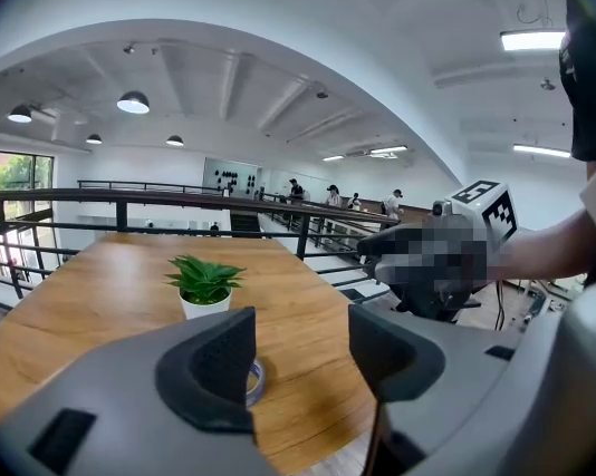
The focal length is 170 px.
What distance is the point at (161, 161) from the camera at?
=> Close to 14.9 feet.
Is the point at (199, 113) further away from the camera than the point at (333, 93)?
=> yes
Can you tell me whether the point at (411, 182) or the point at (236, 174) is closer to the camera?
=> It looks like the point at (411, 182) is nearer.
From where this photo was taken, how far away is the point at (182, 171)?
=> Approximately 16.5 feet.
Say the depth of the point at (351, 178).
=> I'd estimate 19.4 feet.
